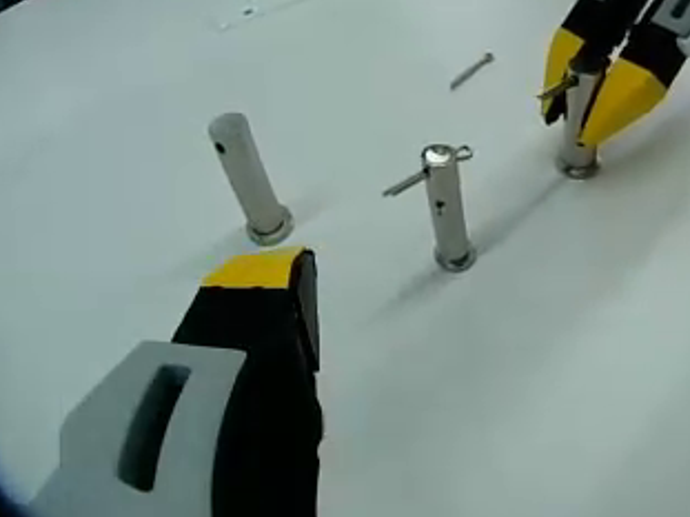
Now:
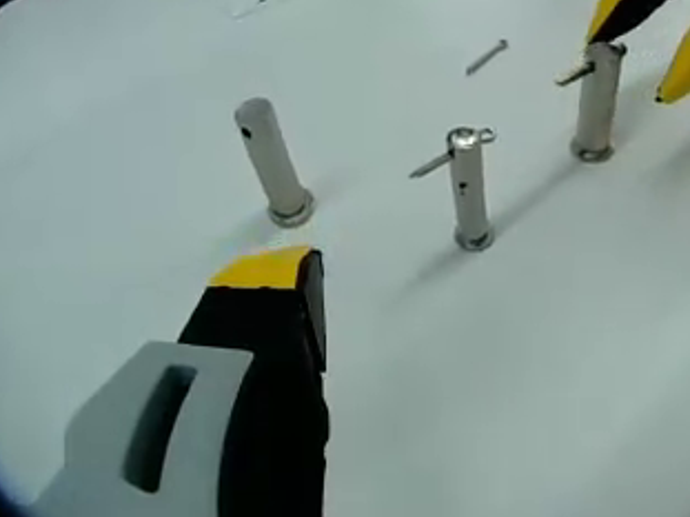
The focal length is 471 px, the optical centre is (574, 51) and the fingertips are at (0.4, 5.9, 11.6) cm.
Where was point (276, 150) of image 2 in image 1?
[252, 166]
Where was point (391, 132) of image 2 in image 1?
[374, 143]
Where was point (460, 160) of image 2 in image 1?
[436, 178]
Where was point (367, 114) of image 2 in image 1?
[348, 128]
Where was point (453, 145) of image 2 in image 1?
[428, 162]
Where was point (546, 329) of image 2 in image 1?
[531, 351]
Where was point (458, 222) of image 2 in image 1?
[437, 242]
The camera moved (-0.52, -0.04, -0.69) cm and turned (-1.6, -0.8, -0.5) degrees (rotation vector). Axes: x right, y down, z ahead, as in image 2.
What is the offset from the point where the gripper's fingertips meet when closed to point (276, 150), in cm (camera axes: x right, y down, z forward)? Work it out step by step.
In image 1: (252, 166)
Lens distortion: too large to triangulate
Estimated depth: about 17.8 cm
Right of the camera: about -13.5 cm
Down from the camera: about 4.4 cm
From the fingertips = (right, down, depth) - fingertips = (-13.5, 4.4, 17.8) - (0.4, 5.9, 11.6) = (-13.9, -1.5, 6.2) cm
If I closed now, would that point be between the fingertips? no
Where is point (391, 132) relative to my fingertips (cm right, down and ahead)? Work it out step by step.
In image 1: (374, 143)
Lens distortion: too large to triangulate
Estimated depth: about 26.5 cm
Right of the camera: about -11.0 cm
Down from the camera: about 4.8 cm
From the fingertips = (right, down, depth) - fingertips = (-11.0, 4.8, 26.5) - (0.4, 5.9, 11.6) = (-11.4, -1.1, 14.9) cm
If I closed now, would that point be between the fingertips? no
